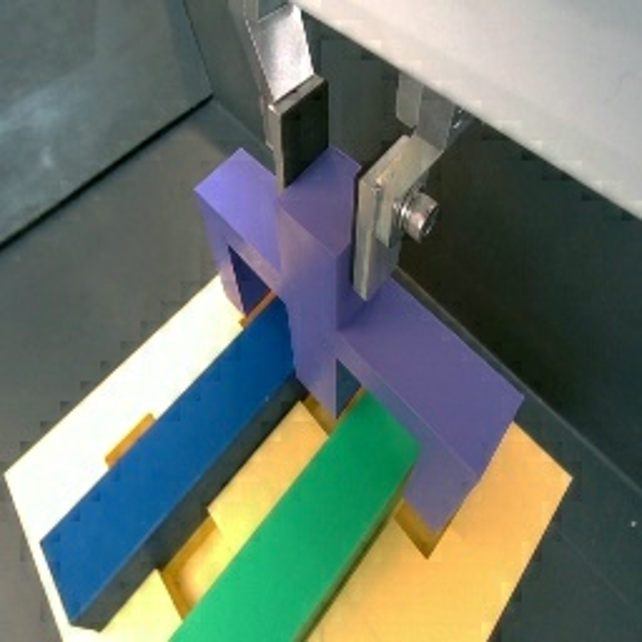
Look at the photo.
The range from the camera to the point at (161,99) is 446 millimeters.
The z-distance from the camera to the point at (38,402) is 310 millimeters.
Between the point at (106,605) and the point at (578,317), the nearer to the camera turns out to be the point at (106,605).
Relative to the camera, the point at (159,254) sits at a depth of 370 millimeters.
